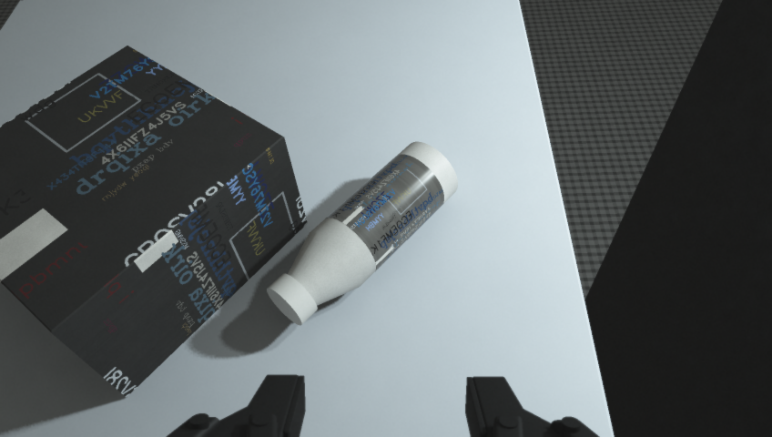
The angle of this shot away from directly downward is 37°.
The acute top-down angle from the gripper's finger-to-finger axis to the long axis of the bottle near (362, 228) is 49°.
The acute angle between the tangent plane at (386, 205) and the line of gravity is 68°.
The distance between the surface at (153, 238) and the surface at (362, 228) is 0.12 metres.
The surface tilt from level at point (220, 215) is 90°.
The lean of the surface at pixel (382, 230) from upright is 43°.
